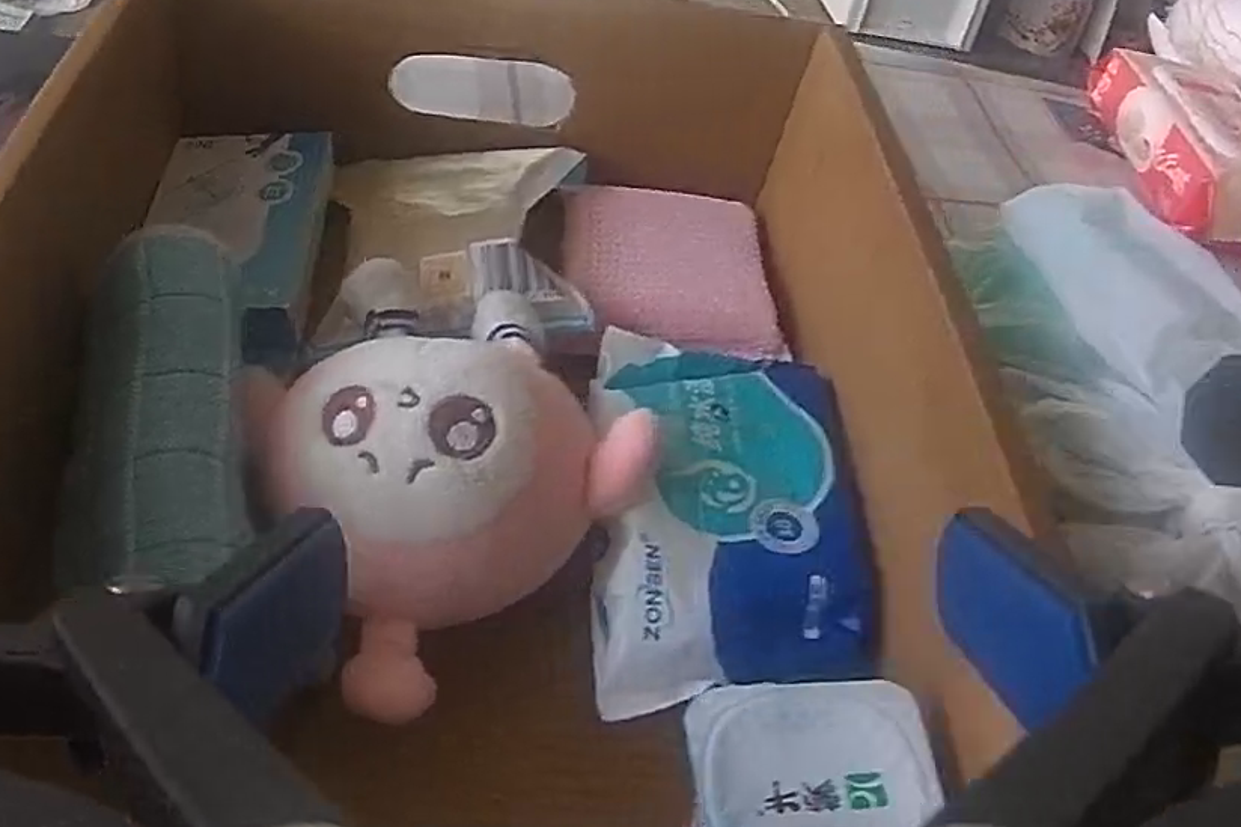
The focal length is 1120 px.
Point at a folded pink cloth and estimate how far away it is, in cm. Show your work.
Pixel: (670, 261)
Endpoints: (563, 253), (767, 283)
Span in the image = √((767 − 563)² + (283 − 253)²) = 206 px
Real span ≈ 8.3 cm
Depth = focal length × real span / span in the image = 1120 × 8.3 / 206 = 45.1 cm
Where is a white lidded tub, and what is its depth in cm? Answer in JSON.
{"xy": [814, 759], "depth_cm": 25.8}
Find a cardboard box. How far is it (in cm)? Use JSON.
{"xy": [844, 140], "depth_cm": 42.5}
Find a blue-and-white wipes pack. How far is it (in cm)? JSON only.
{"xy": [738, 518], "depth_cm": 33.6}
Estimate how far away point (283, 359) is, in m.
0.387
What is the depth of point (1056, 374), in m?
0.361
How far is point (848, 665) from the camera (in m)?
0.317
